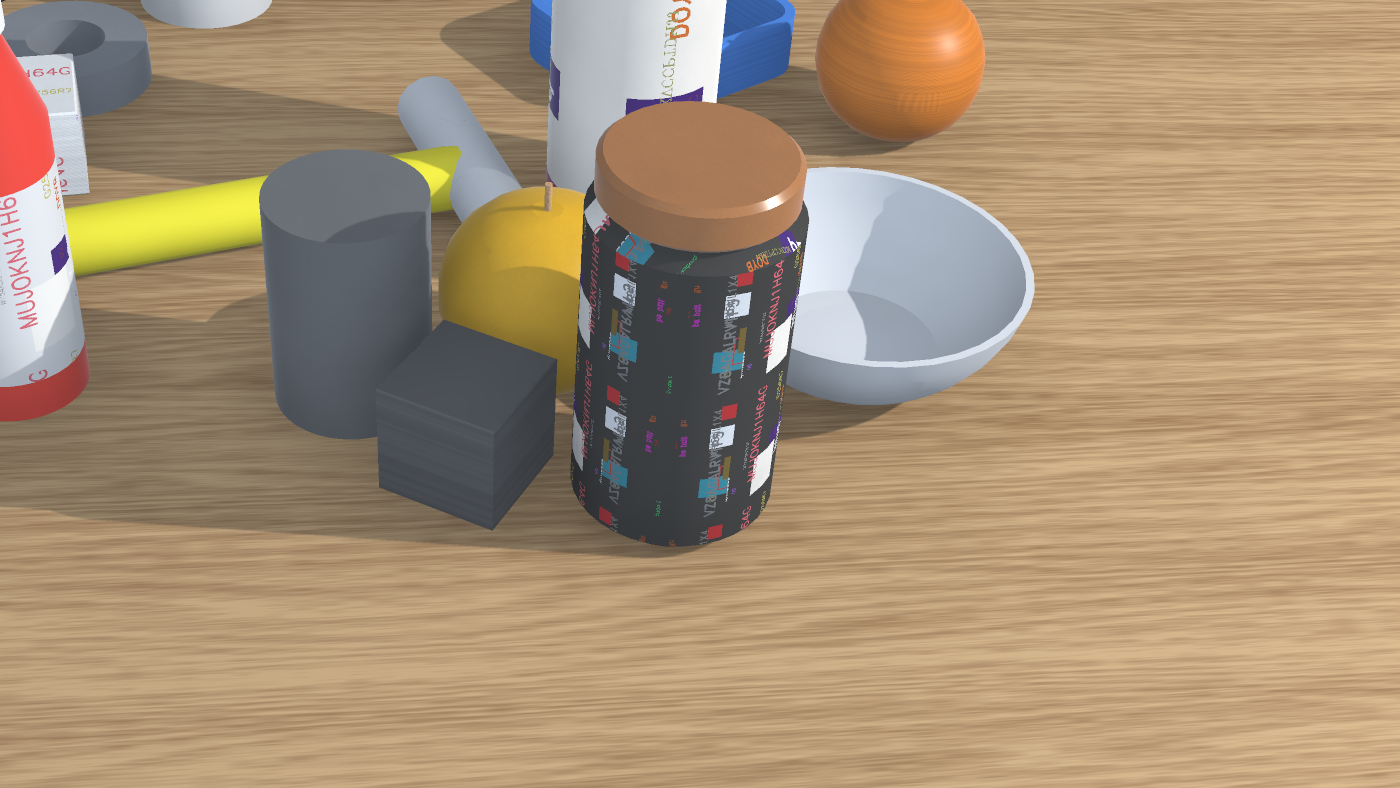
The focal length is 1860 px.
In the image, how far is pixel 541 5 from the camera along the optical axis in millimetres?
821

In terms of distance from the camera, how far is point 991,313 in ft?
2.23

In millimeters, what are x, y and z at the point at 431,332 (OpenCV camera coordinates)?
(-88, -20, 611)

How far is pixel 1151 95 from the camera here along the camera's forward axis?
0.86 meters

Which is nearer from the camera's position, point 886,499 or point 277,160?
point 886,499

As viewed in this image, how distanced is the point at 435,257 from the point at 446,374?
0.429 ft

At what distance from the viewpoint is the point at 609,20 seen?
26.43 inches

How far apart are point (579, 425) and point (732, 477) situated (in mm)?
52

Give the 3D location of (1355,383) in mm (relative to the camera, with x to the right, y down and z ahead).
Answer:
(247, -4, 701)

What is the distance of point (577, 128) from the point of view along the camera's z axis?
0.71 m

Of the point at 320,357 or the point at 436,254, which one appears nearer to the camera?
the point at 320,357

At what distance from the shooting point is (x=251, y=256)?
0.71 meters

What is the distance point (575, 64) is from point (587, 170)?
0.143 ft

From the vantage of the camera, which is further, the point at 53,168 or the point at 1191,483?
the point at 1191,483

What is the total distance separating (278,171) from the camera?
1.991 feet

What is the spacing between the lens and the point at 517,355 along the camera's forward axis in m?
0.60

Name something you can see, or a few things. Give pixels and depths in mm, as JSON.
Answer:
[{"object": "cylinder", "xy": [344, 283], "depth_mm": 589}, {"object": "jar", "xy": [685, 320], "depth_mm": 537}]

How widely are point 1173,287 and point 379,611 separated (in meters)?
0.35
